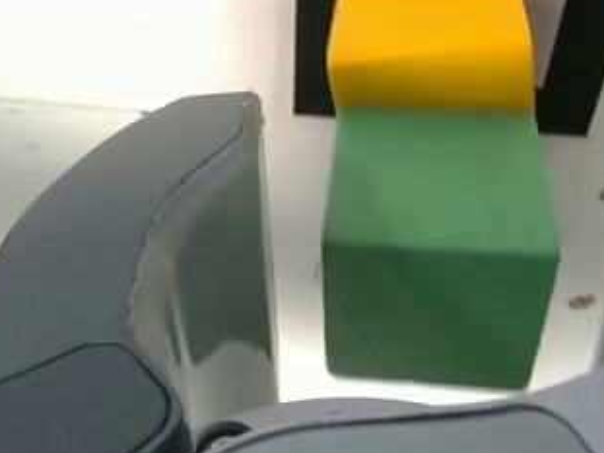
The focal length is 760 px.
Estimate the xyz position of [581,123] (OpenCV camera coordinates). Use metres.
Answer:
(0.091, -0.034, 0.250)

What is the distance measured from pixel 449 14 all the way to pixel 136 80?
5.19 inches

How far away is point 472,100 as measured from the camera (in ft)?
0.51

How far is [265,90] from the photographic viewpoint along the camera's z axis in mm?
254

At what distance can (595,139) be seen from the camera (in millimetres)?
254

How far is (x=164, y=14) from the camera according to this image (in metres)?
0.24

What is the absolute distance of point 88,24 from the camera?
0.24 meters

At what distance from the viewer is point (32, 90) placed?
26.4cm

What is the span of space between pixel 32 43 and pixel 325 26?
10.1 cm

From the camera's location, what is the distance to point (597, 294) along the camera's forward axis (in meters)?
0.30

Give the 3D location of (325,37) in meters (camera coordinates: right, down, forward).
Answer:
(0.007, -0.060, 0.238)

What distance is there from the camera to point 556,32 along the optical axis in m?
0.23

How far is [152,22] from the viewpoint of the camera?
24.1 centimetres

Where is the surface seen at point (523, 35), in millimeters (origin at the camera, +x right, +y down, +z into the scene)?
(43, -38, 149)
